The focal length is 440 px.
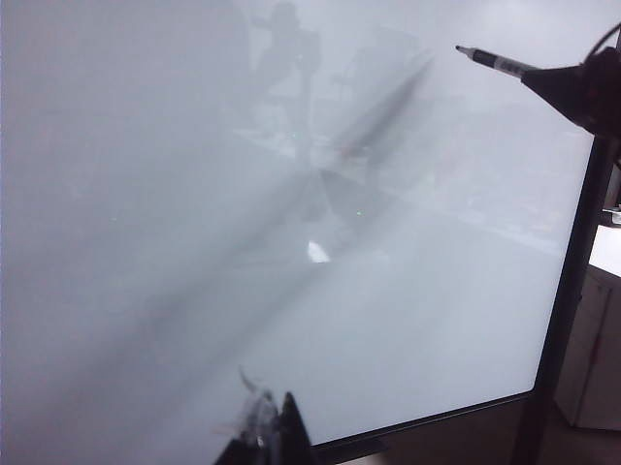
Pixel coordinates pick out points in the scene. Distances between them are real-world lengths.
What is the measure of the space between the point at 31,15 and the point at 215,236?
242mm

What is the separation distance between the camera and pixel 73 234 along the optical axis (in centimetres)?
41.0

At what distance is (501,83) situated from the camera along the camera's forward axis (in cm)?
54.0

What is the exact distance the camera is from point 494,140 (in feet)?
1.862

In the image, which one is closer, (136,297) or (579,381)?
(136,297)

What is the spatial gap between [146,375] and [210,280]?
0.427 ft

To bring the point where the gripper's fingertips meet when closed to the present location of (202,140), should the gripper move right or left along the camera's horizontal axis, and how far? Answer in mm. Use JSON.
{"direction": "left", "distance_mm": 103}

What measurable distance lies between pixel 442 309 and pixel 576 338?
1393 mm

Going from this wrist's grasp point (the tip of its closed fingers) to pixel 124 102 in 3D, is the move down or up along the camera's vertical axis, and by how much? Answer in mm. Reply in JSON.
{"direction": "up", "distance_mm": 153}

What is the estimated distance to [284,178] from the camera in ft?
1.551

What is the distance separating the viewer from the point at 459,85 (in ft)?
1.700

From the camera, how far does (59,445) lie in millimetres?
482

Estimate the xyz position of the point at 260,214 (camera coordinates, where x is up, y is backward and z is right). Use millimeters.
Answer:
(21, -477, -63)

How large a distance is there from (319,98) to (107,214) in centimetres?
23.7

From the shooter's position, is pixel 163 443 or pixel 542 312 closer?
pixel 163 443

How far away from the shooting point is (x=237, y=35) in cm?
40.3

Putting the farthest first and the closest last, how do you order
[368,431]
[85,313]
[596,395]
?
[596,395]
[368,431]
[85,313]

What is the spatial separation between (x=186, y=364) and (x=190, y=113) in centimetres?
28.2

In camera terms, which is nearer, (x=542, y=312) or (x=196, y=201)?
(x=196, y=201)

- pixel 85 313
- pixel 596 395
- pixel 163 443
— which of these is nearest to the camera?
pixel 85 313

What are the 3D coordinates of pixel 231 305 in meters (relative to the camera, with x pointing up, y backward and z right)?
(-0.083, -0.504, -0.100)

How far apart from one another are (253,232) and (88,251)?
160 mm

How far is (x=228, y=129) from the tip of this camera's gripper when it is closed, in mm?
371

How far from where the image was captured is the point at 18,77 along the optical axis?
35.2 cm

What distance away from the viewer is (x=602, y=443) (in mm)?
1696

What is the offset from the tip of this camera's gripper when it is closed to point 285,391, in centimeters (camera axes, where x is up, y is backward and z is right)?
(-17.0, -48.4, -3.4)

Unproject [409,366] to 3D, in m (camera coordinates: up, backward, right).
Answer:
(-0.197, -0.654, 0.135)
